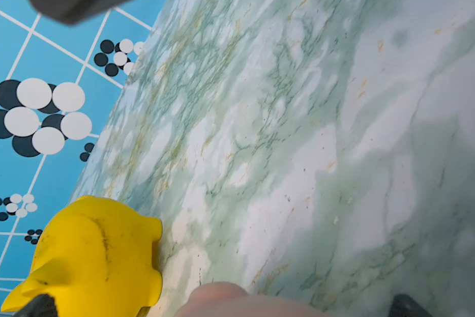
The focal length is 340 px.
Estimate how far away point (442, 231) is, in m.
0.140
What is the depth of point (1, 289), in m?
0.743
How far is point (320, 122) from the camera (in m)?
0.208
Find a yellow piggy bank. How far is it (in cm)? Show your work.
Position in the image: (94, 271)
Edge pixels: (37, 245), (145, 306)
Apparent size = sqrt((145 - 37)^2 + (306 - 245)^2) = 124 px
True size ≈ 9.5 cm
Distance = focal length * true size / apparent size = 340 * 9.5 / 124 = 26.0 cm
